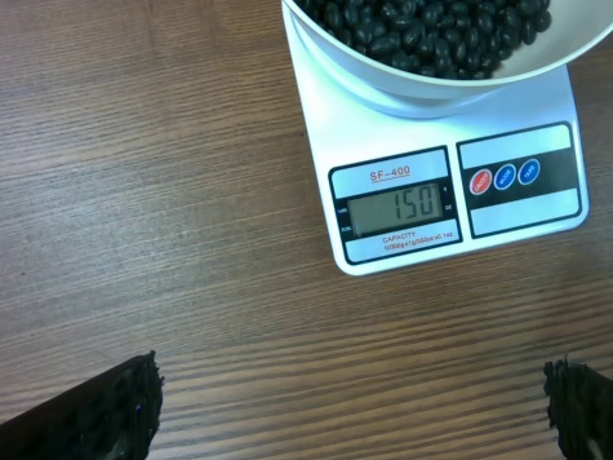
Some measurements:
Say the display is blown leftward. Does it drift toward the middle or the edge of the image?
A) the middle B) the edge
A
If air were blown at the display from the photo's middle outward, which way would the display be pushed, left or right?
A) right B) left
A
